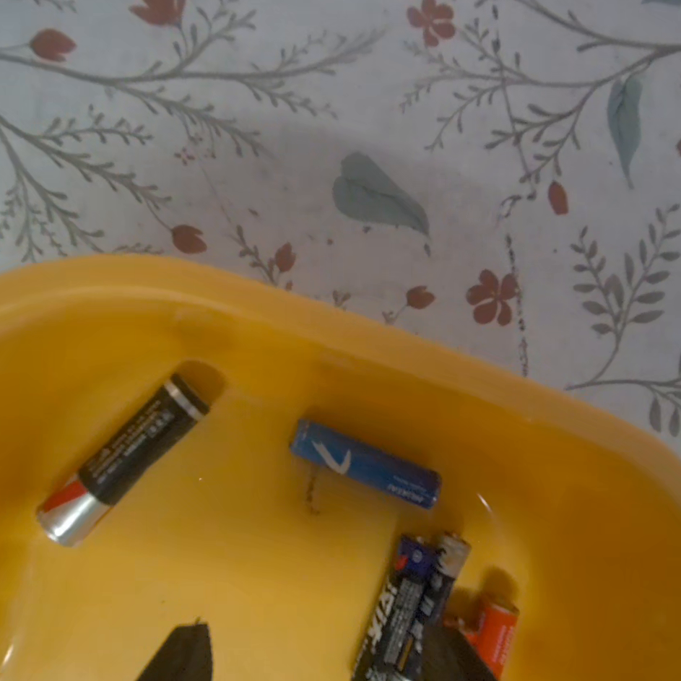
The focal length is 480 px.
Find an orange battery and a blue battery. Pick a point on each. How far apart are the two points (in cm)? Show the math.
Orange battery: pixel (490, 638), depth ~ 14.0 cm
Blue battery: pixel (327, 448), depth ~ 13.3 cm
Difference in the image plane ~ 7.0 cm
Depth difference = 14.0 - 13.3 = 0.7 cm
Total distance = sqrt(difference in the image plane**2 + depth difference**2) = sqrt(7.0**2 + 0.7**2) = 7.0 cm
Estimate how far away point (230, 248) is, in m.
0.144
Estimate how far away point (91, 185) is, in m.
0.140
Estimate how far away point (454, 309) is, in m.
0.151
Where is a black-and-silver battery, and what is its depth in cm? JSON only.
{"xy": [67, 514], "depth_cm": 12.2}
